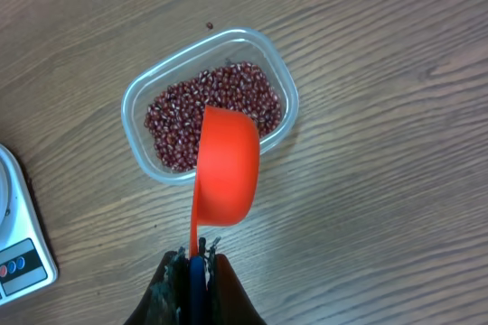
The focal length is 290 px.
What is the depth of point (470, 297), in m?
0.273
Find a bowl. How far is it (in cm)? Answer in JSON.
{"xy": [239, 44], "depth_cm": 27.8}
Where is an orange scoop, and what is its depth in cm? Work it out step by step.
Location: (229, 154)
Edges: (196, 180), (255, 187)
Apparent size = sqrt((255 - 196)^2 + (187 - 180)^2) = 59 px
Real size: about 2.6 cm
Depth = focal length * real size / apparent size = 290 * 2.6 / 59 = 12.8 cm
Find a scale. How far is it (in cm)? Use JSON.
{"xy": [4, 267], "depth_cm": 36.4}
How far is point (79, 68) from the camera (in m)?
0.384
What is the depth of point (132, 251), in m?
0.349
